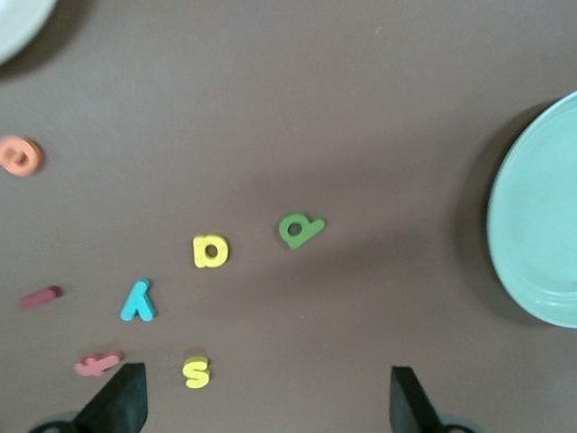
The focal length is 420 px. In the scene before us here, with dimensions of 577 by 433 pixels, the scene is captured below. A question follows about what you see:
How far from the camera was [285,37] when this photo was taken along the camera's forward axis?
0.969ft

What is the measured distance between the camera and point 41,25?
0.862 feet

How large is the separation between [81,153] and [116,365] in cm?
17.0

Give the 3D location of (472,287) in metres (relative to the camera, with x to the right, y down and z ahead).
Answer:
(0.156, 0.060, 0.348)

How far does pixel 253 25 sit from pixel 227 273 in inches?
7.23

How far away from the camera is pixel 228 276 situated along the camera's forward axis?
32.9 cm

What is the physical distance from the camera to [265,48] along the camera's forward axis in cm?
29.6

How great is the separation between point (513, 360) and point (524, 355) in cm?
1.2

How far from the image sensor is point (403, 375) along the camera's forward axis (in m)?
0.135

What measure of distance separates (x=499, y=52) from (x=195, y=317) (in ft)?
1.022

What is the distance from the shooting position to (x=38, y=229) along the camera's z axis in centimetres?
30.9

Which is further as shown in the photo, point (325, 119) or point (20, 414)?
point (20, 414)

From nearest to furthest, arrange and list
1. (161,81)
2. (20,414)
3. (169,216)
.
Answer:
(161,81)
(169,216)
(20,414)

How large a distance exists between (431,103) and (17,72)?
0.963 ft

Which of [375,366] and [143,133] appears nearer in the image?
[143,133]

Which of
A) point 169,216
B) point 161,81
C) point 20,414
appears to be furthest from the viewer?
point 20,414

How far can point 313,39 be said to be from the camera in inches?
11.70

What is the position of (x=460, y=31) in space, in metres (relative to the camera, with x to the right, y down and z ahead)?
(0.127, -0.136, 0.303)

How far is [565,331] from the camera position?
1.198 ft

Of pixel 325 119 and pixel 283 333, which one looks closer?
pixel 325 119

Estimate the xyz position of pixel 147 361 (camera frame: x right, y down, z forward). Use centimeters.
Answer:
(-11.5, 11.8, 33.9)

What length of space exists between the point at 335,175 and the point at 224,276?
118 millimetres

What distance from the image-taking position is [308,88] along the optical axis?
11.96 inches
